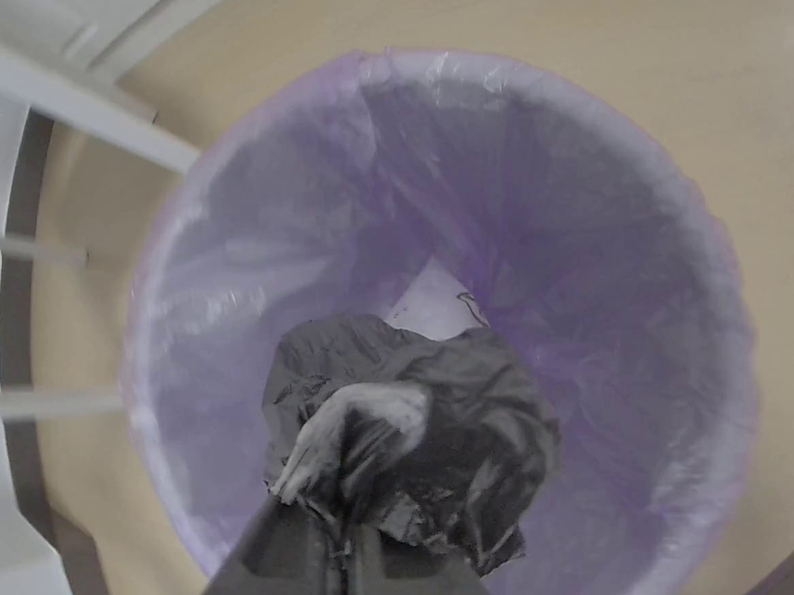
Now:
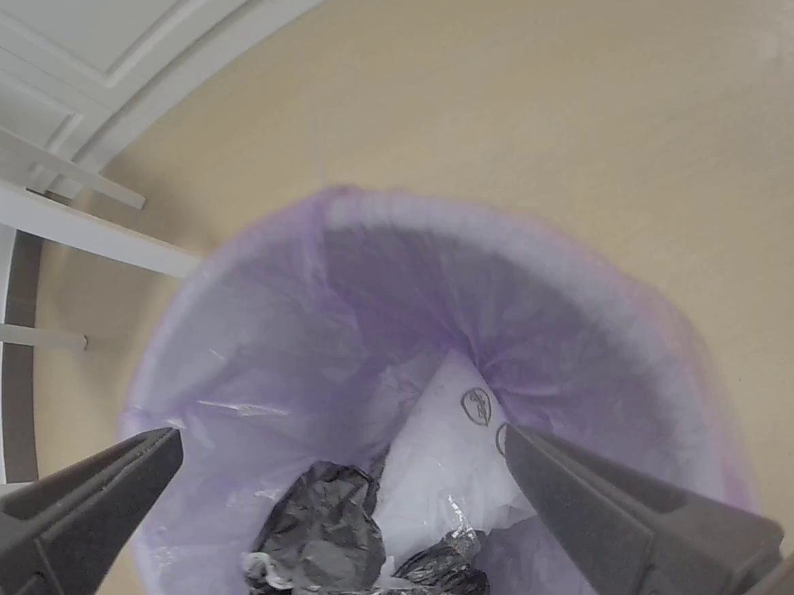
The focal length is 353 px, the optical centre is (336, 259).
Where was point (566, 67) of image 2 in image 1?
[598, 18]
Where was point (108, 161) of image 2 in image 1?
[122, 72]
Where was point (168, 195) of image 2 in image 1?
[181, 109]
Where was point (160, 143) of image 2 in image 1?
[176, 58]
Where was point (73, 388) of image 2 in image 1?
[71, 300]
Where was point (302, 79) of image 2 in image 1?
[330, 0]
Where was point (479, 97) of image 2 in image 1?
[507, 34]
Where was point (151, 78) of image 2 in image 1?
out of view
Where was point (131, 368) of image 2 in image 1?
[131, 279]
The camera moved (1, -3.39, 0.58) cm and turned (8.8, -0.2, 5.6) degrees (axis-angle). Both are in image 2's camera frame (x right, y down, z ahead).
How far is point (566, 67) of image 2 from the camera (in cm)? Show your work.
Same point in image 1: (598, 18)
Lens distortion: too large to triangulate
Depth ≈ 31.8 cm
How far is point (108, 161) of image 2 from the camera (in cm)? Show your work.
Same point in image 1: (122, 72)
Lens distortion: too large to triangulate
Depth ≈ 77.9 cm
